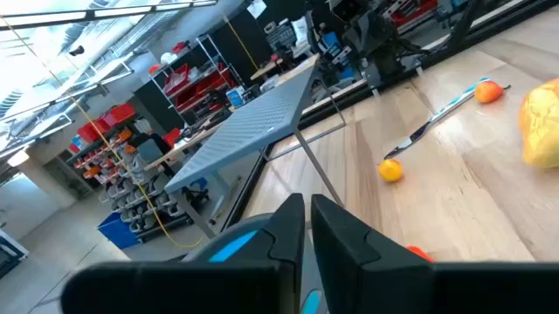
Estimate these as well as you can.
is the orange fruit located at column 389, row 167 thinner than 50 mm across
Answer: yes
